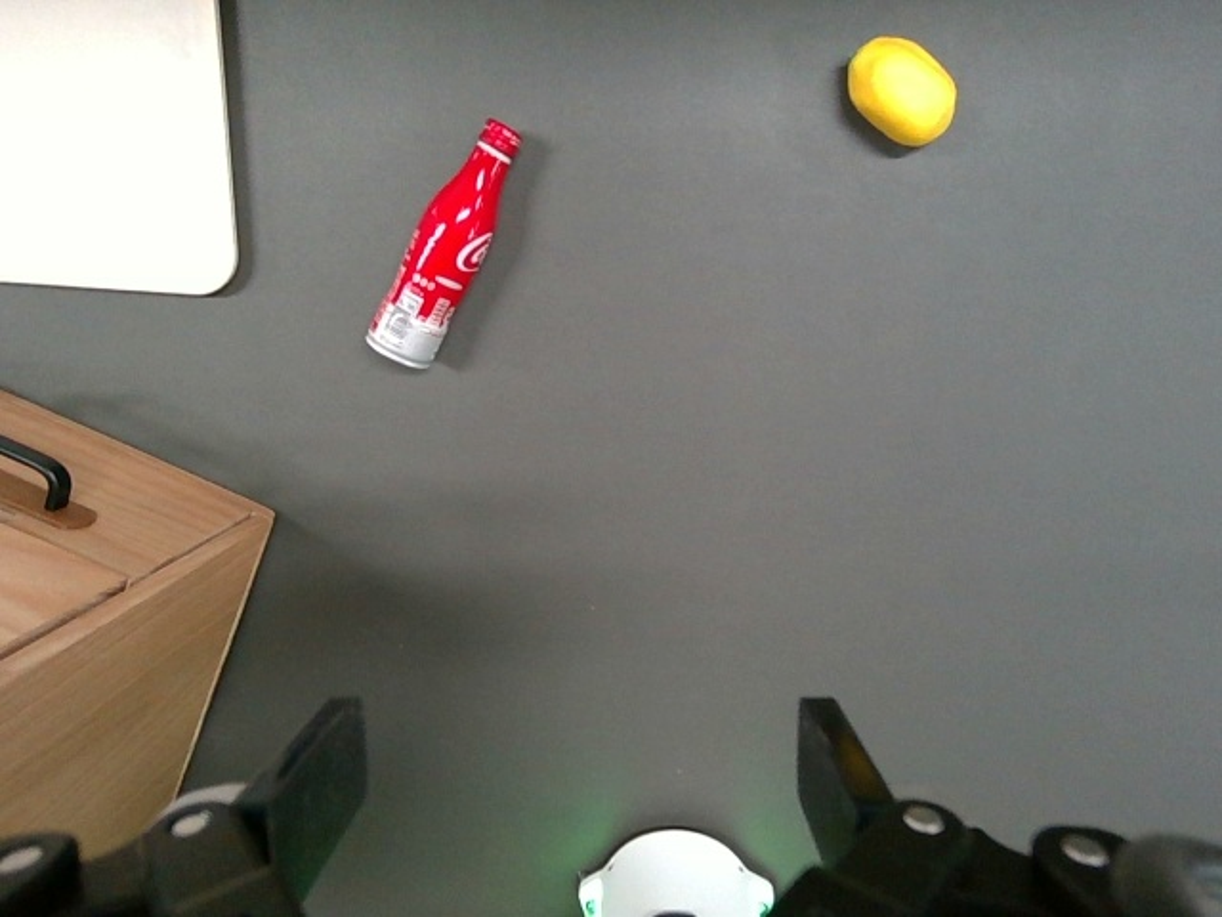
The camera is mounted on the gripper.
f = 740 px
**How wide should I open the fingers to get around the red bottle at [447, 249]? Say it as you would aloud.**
five centimetres

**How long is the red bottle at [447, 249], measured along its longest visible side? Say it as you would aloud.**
nineteen centimetres

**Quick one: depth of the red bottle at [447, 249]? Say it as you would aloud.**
fifty-three centimetres

